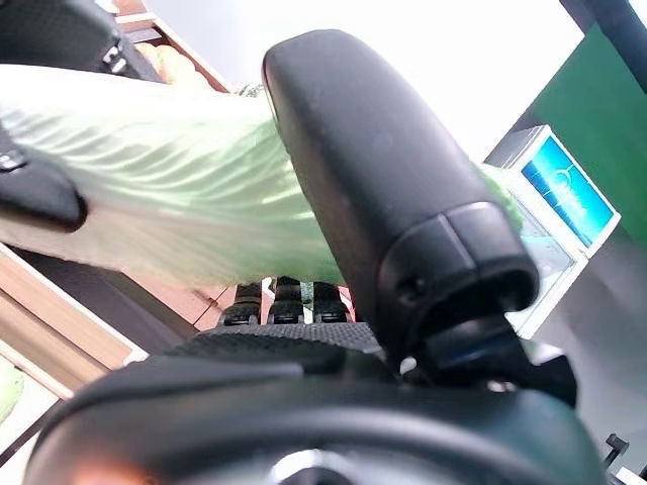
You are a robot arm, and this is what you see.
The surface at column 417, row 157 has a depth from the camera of 60 millimeters.
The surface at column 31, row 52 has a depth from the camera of 156 millimeters.
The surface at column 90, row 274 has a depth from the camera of 421 millimeters.
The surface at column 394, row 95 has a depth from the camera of 68 millimeters.
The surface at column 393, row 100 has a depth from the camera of 67 millimeters.
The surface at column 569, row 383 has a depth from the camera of 56 millimeters.
